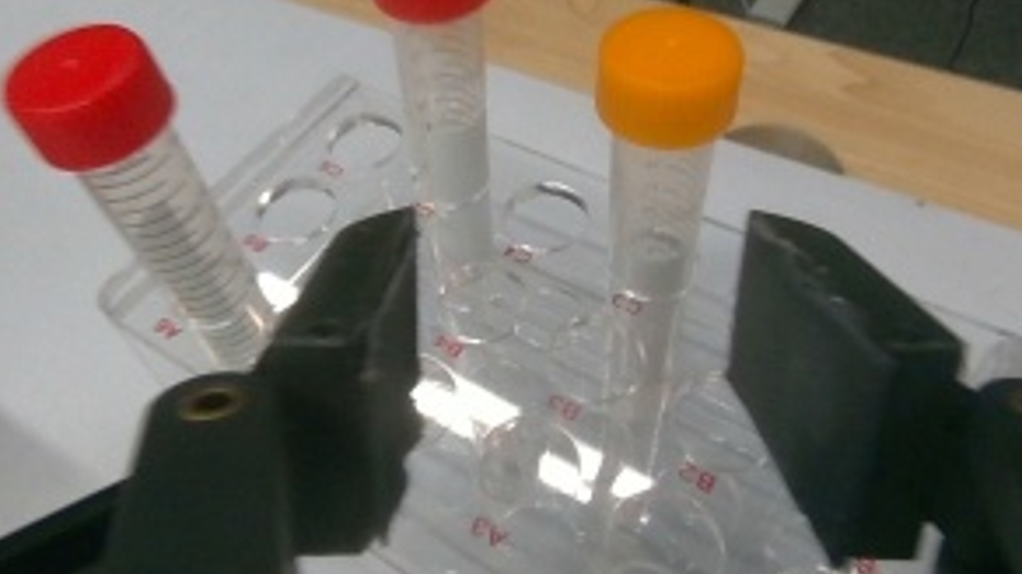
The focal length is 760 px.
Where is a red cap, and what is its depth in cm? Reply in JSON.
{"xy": [89, 99], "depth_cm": 10.2}
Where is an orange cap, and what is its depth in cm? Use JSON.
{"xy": [670, 57], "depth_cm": 10.8}
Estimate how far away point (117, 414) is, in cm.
21.4
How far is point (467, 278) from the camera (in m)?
0.149
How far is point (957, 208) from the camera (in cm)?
26.7
